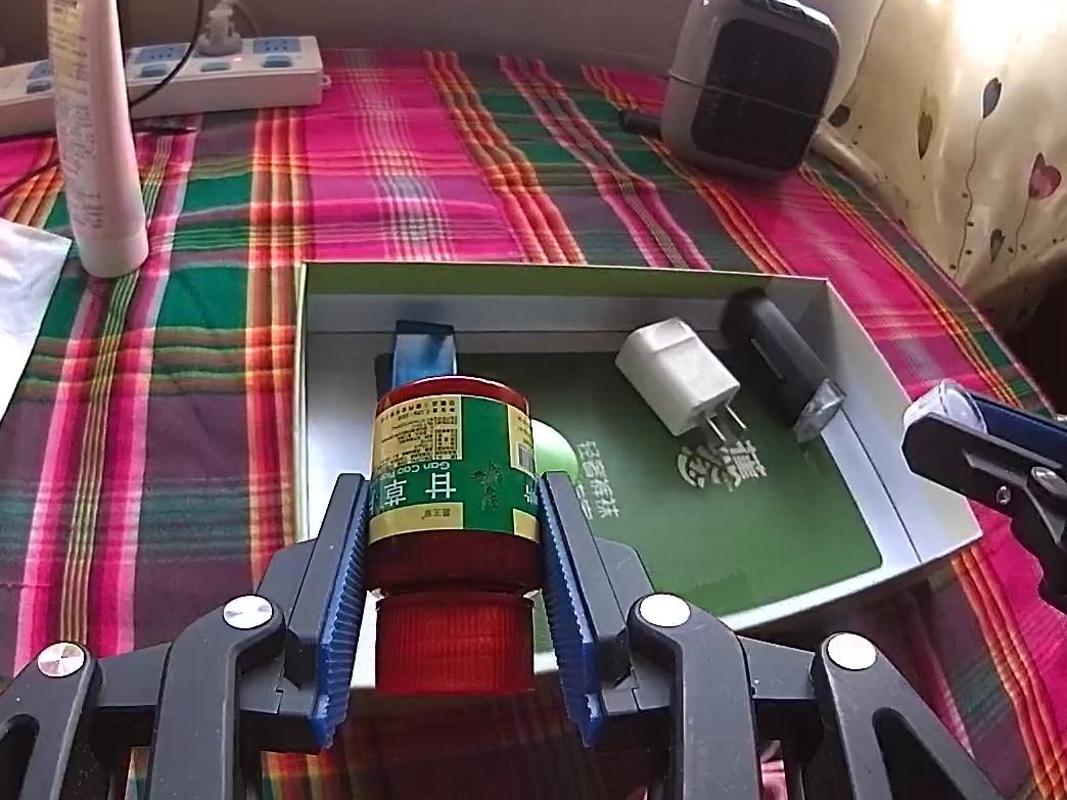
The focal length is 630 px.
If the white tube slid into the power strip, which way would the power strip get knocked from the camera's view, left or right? Right
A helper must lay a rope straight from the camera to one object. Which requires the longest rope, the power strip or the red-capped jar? The power strip
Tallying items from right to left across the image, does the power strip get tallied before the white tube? Yes
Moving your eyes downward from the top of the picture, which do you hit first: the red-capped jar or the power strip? The power strip
